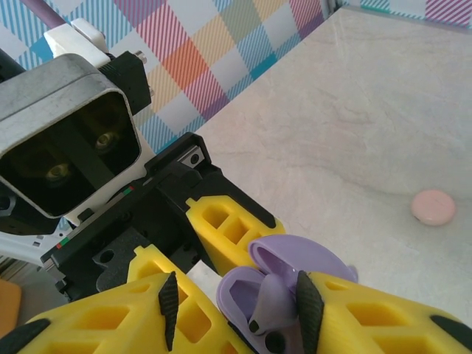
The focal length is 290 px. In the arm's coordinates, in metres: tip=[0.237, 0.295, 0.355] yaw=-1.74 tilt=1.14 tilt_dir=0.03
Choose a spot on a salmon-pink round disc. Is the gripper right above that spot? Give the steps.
Salmon-pink round disc: pixel (433, 207)
Going straight down, the gripper lands at: (252, 297)
Offset right in the picture ~ 0.144 m
Offset up in the picture ~ 0.169 m
Picture right, in the arm's axes = (cos(yaw), sin(yaw)) = (cos(-1.74), sin(-1.74)) = (-0.168, -0.986)
Picture up, in the arm's axes = (-sin(yaw), cos(yaw)) = (0.986, -0.168)
Move = offset right * picture right + offset up * picture up = 0.144 * (-0.168, -0.986) + 0.169 * (0.986, -0.168) = (0.142, -0.170) m
New position = tip + move = (0.237, 0.295) + (0.142, -0.170) = (0.379, 0.125) m
Length of the move = sqrt(0.142**2 + (-0.170)**2) = 0.222 m
Lined up (within 0.02 m)? 0.222 >= 0.02, so no
